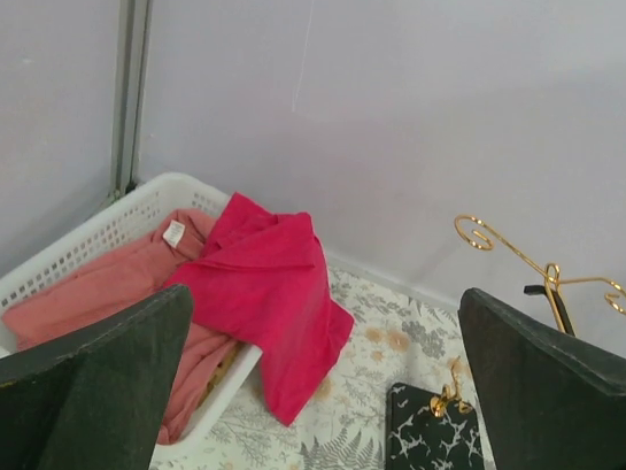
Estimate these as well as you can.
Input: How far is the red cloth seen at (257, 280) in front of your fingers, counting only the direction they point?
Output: Roughly 24.6 cm
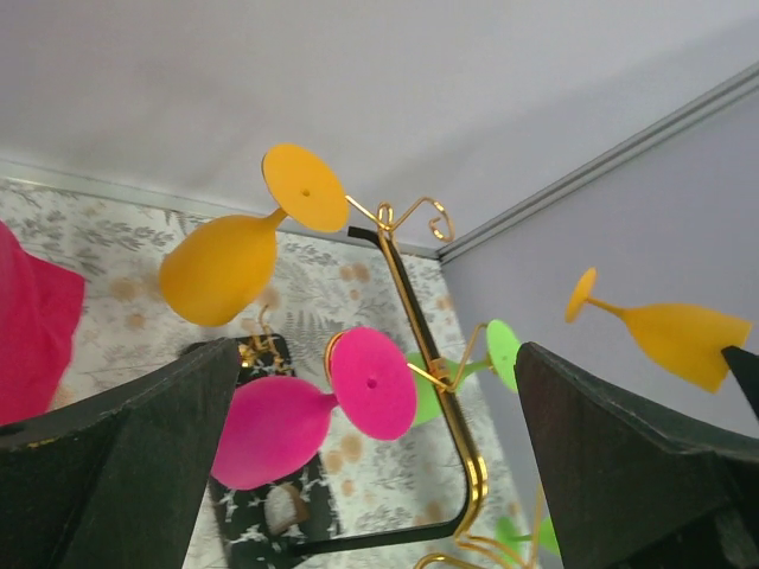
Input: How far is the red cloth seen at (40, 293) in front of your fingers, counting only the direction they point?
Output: Roughly 18.9 cm
